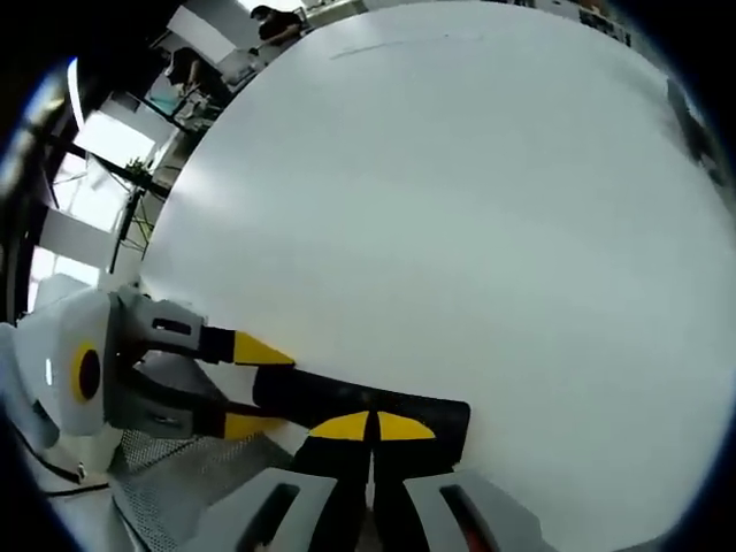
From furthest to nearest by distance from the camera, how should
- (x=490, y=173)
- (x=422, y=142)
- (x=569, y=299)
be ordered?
(x=422, y=142) → (x=490, y=173) → (x=569, y=299)

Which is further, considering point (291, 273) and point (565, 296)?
point (291, 273)

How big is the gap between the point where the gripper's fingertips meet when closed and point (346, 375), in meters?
0.037

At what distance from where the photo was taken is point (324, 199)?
195mm

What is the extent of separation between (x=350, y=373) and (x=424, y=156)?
170 millimetres

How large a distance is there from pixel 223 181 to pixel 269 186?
14.7 cm

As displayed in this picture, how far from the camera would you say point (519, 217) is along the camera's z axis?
0.421 feet

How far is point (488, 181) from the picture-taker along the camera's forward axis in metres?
0.141

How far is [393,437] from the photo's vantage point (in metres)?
0.083

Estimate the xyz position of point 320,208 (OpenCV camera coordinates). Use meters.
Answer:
(-0.042, -0.074, 0.194)

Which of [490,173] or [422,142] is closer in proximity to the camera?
[490,173]

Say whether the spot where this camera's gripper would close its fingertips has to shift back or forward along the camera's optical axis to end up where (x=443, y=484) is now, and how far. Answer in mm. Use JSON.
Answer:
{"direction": "back", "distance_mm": 75}

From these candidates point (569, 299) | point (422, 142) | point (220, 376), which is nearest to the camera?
point (569, 299)

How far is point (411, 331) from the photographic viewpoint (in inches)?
5.62

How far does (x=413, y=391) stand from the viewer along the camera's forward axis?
134mm

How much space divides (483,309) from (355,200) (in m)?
0.124

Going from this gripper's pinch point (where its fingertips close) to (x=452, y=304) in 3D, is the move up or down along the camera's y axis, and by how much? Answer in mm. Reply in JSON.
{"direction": "up", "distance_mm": 50}

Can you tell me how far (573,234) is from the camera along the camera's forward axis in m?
0.111

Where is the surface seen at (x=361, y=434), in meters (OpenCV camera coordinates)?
(-0.003, 0.054, 0.084)

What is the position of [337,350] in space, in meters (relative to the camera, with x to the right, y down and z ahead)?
(-0.022, 0.037, 0.159)

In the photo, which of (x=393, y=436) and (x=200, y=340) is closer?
(x=393, y=436)

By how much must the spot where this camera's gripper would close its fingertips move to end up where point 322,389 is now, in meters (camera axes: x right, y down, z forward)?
(-0.042, 0.006, 0.022)

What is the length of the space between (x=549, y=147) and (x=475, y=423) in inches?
8.08

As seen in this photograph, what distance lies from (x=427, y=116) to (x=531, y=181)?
4.45 inches

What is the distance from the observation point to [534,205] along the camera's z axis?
4.92 inches

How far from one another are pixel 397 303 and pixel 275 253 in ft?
0.404

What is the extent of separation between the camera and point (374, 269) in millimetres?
161
